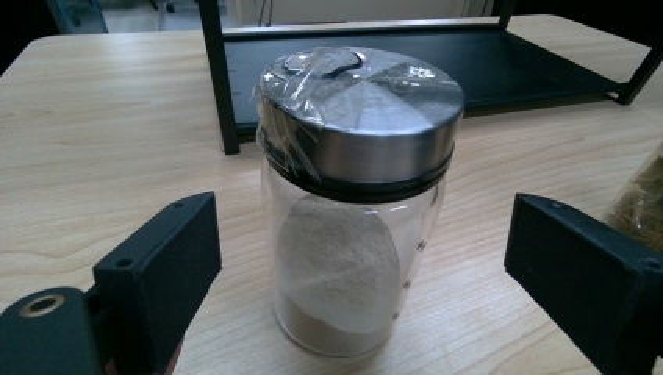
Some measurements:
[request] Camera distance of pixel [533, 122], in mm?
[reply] 304
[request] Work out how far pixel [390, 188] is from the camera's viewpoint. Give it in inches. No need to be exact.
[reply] 3
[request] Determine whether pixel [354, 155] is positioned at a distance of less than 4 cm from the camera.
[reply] no
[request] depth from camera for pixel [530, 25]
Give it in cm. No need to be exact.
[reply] 55
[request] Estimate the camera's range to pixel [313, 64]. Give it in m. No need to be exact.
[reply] 0.10
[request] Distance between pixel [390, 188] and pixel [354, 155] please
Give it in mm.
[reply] 13
